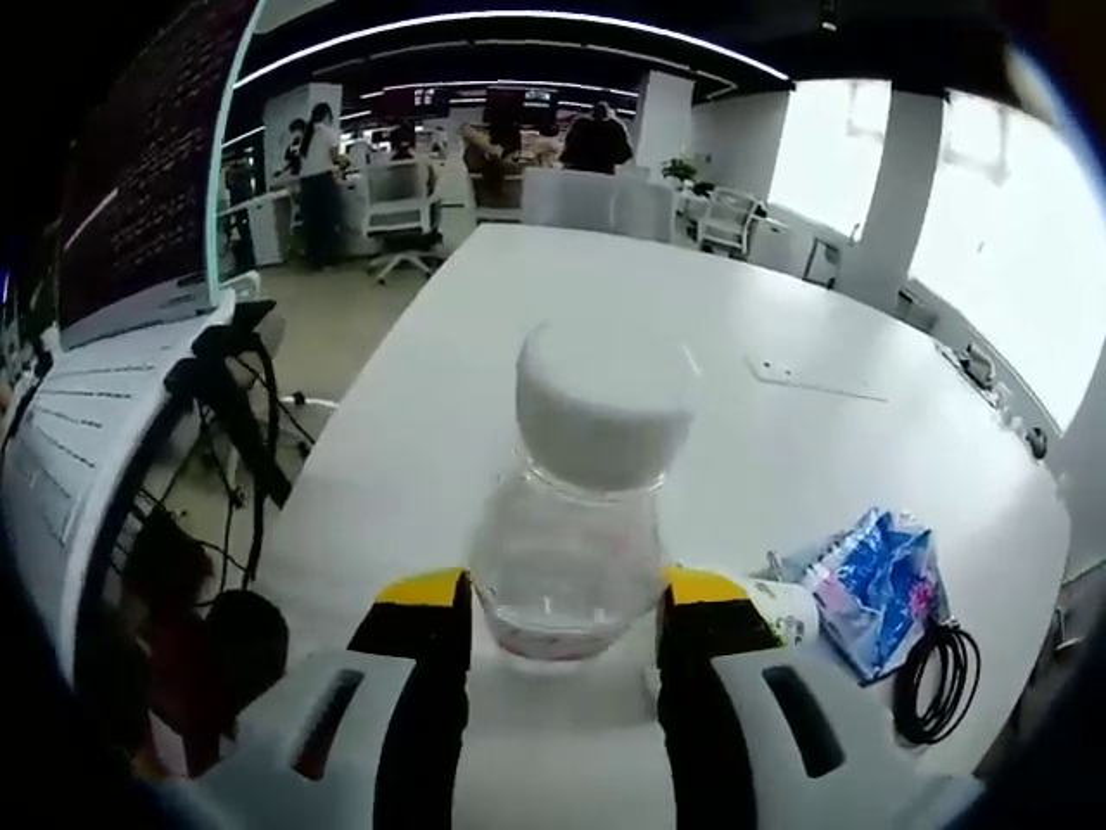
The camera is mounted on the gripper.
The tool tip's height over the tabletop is 8.6 cm.
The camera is 20.6 cm above the tabletop.
